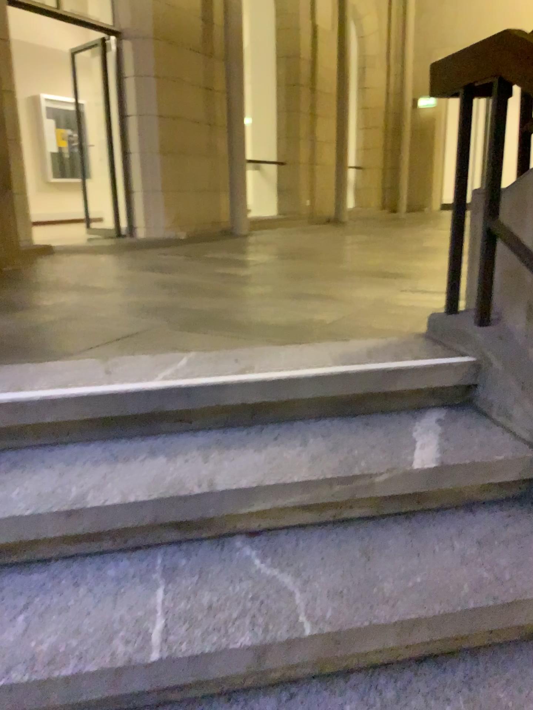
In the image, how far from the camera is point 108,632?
115cm

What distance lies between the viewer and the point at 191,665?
3.71 ft

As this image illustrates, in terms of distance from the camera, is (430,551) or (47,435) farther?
(47,435)

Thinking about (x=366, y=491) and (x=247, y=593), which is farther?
(x=366, y=491)

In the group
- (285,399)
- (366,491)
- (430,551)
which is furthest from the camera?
(285,399)

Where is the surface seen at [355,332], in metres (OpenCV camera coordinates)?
(0.32, -0.05, 2.15)

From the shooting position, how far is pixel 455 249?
7.34 feet

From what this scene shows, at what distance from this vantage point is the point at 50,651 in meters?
1.11

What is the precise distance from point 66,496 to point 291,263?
2865mm

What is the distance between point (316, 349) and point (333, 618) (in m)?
0.93

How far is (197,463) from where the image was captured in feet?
4.99

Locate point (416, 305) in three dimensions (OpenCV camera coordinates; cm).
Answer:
(67, -19, 264)

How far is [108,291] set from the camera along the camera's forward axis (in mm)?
3088

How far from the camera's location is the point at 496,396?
1.74 meters

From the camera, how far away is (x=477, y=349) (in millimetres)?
1841

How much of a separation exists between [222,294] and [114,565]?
1.78 meters

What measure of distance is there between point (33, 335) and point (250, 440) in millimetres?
1040

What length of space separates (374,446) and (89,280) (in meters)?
2.36

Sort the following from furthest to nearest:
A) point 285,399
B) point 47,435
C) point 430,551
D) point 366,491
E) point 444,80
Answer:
point 444,80 > point 285,399 > point 47,435 > point 366,491 > point 430,551

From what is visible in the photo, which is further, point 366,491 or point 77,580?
point 366,491

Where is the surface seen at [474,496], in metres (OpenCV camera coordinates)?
(0.56, 0.40, 1.59)

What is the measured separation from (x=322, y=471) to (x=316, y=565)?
0.74ft

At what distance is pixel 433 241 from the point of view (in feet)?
15.8
